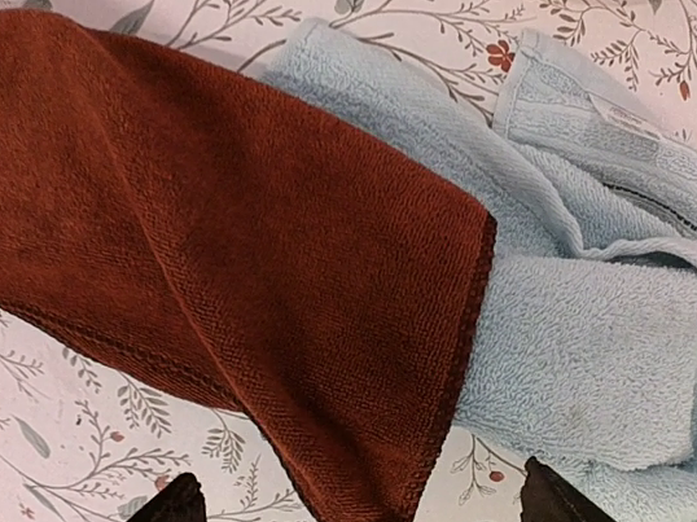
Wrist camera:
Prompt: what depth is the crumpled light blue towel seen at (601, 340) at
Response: 11.6 centimetres

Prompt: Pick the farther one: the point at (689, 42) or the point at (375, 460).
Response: the point at (689, 42)

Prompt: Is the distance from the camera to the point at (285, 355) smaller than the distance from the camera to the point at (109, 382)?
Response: yes

